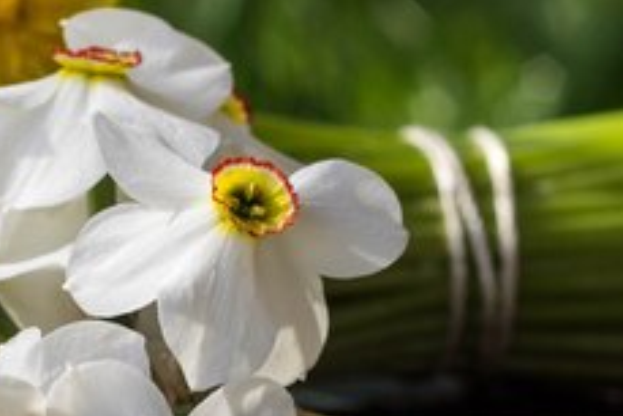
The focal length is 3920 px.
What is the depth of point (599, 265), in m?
0.872
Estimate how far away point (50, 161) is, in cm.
71.5
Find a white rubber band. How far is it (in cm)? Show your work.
Location: (504, 243)
Endpoints: (493, 131), (501, 360)
Size in the image = √((501 - 493)² + (360 - 131)²) = 229 px
Real size ≈ 5.1 cm
Depth = focal length · real size / size in the image = 3920 · 5.1 / 229 = 87.3 cm
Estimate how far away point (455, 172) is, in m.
0.872
